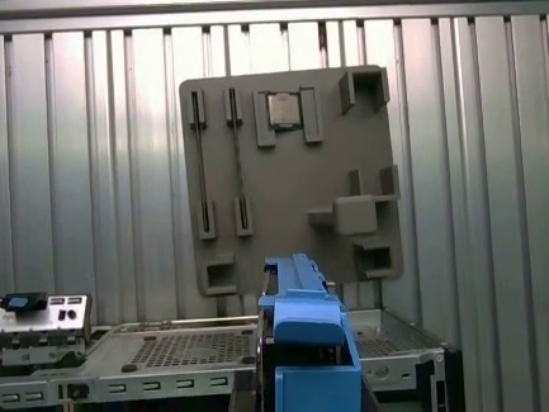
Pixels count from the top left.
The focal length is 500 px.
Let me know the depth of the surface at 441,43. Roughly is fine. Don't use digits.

fifty-two centimetres

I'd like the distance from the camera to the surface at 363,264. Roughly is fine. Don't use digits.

forty-eight centimetres

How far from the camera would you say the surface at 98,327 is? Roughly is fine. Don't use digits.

forty-seven centimetres

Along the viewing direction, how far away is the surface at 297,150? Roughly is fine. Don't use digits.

fifty centimetres

